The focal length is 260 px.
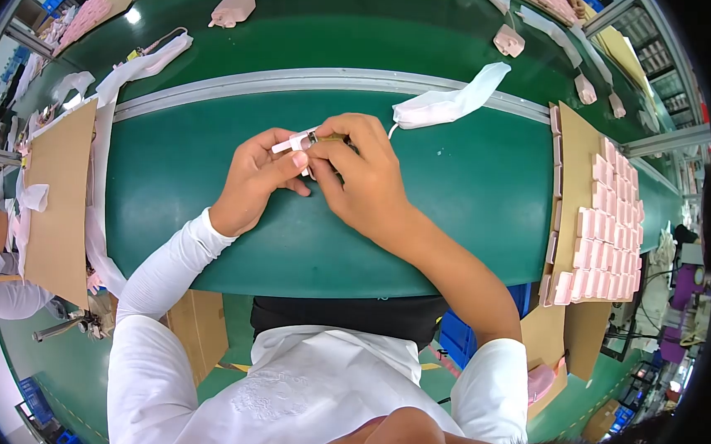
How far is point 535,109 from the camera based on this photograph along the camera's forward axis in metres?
0.380

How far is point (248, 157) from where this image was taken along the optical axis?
25.6 cm

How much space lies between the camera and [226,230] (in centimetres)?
25.7

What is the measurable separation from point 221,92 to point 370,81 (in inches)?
9.00

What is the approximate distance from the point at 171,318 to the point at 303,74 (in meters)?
0.789

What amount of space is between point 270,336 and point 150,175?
386 mm

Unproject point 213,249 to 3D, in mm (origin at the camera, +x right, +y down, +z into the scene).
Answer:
(-170, 33, 273)

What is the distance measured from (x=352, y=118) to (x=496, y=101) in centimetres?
31.5

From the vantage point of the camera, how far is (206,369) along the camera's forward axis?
77.0cm

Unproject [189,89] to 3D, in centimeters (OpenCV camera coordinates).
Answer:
(-27.1, -22.3, 31.5)

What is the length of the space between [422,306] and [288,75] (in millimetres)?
490

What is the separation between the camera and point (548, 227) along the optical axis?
0.381 metres

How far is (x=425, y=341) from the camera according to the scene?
0.520 meters

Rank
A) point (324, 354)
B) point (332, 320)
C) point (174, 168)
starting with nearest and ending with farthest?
1. point (174, 168)
2. point (324, 354)
3. point (332, 320)

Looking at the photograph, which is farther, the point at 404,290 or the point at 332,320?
the point at 332,320

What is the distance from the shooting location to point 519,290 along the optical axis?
2.025 feet

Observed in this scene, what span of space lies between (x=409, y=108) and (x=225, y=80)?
29.3 centimetres

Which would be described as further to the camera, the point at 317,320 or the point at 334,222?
the point at 317,320

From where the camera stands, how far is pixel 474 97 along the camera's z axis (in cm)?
32.2

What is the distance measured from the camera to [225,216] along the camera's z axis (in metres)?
0.250

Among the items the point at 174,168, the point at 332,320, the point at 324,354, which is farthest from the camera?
the point at 332,320

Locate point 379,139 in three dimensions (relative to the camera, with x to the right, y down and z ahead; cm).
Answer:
(2.5, -8.3, 24.5)
